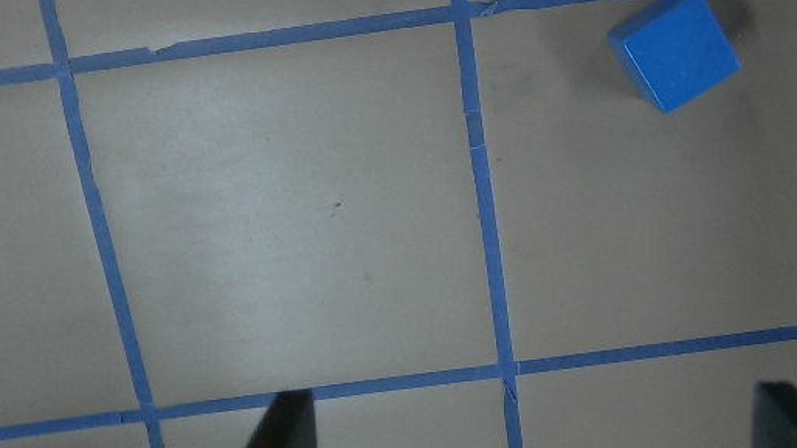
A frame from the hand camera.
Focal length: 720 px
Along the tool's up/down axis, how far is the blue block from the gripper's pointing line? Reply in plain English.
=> The gripper's vertical error to the blue block, expressed in its own frame, is 8.2 cm up.
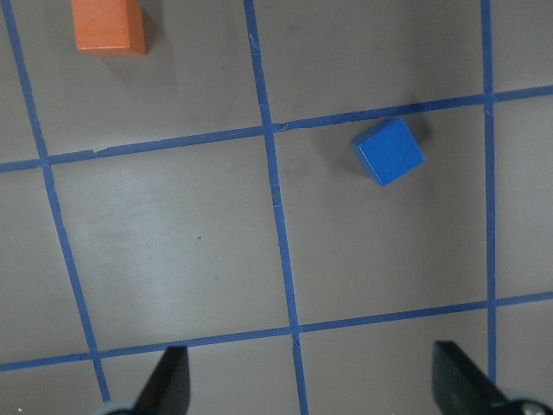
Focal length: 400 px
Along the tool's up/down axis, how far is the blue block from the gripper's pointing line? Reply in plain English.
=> The gripper's vertical error to the blue block, expressed in its own frame, is 8.6 cm up.
